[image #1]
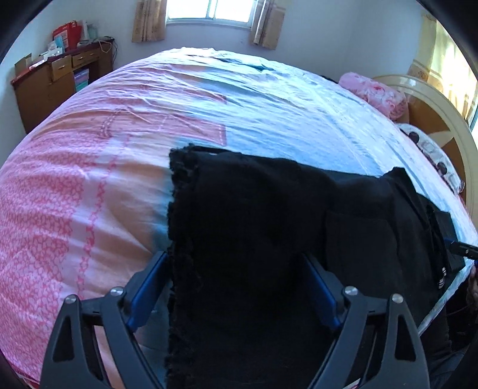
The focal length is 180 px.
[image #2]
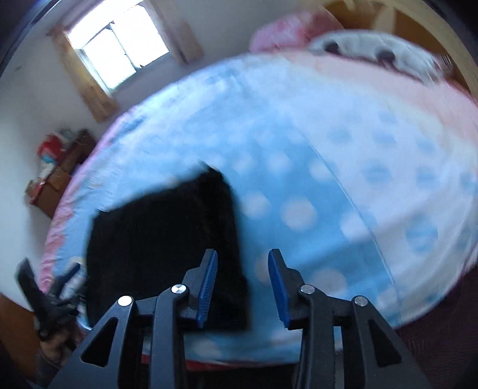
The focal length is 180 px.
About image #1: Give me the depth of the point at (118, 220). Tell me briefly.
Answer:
It's about 4.1 in away.
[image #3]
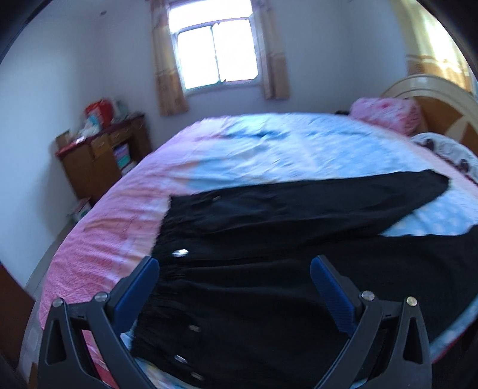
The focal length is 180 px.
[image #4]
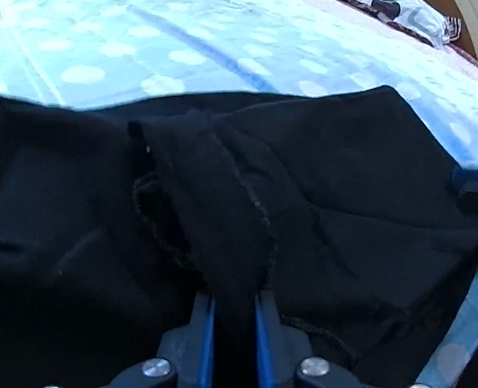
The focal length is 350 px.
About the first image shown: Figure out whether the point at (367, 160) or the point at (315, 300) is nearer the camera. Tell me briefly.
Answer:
The point at (315, 300), by the look of it.
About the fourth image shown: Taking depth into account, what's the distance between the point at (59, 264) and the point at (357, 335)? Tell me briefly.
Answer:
4.7 in or so.
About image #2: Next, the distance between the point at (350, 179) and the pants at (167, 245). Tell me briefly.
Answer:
The distance is about 8.3 in.
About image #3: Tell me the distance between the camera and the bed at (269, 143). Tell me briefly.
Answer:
Maybe 25.9 in.
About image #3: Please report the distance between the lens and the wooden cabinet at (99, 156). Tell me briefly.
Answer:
The camera is 51.8 in from the wooden cabinet at (99, 156).
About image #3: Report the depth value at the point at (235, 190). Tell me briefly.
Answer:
It's 15.9 in away.
